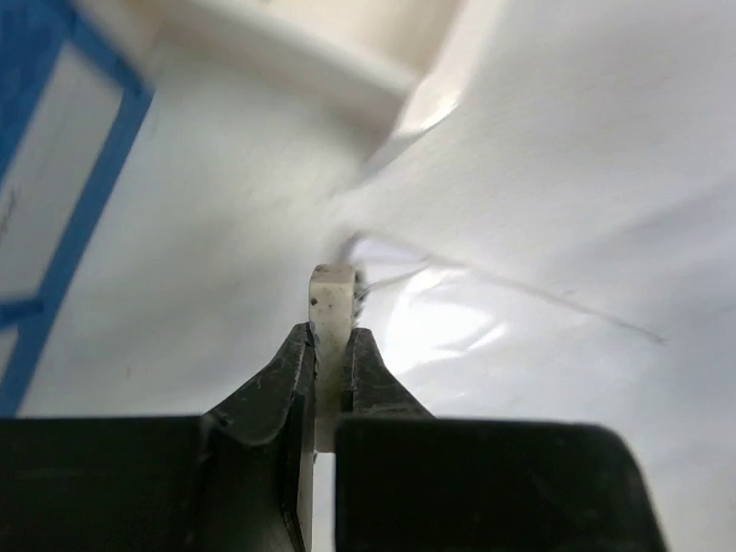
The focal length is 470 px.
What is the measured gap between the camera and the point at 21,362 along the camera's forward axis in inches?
7.70

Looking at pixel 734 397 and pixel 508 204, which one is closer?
pixel 508 204

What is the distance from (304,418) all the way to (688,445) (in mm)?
285

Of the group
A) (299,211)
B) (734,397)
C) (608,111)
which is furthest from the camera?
(734,397)

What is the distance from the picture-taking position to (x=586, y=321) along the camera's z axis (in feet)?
0.86

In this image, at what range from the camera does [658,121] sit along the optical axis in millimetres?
263

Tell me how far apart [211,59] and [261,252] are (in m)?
0.10

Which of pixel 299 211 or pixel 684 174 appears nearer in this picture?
pixel 299 211

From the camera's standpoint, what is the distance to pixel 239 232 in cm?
23.3

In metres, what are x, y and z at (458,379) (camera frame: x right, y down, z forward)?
(0.048, 0.055, 0.253)

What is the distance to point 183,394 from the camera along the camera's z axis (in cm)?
23.3

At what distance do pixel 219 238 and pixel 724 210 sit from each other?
27.8cm

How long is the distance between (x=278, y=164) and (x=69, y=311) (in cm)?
12.4

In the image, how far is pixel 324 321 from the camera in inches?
5.11

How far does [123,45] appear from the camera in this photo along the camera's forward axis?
0.582 feet

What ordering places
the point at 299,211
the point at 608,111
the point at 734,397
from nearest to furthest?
the point at 299,211
the point at 608,111
the point at 734,397

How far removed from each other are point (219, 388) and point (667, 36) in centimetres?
30.3

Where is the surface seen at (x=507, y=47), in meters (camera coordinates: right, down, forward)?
(0.072, -0.118, 0.248)

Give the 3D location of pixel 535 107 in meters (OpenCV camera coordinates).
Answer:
(0.088, -0.088, 0.252)

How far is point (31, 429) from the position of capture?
33mm

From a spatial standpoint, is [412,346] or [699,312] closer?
[412,346]

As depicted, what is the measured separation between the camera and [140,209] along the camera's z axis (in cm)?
22.5

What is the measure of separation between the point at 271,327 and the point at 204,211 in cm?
6.6
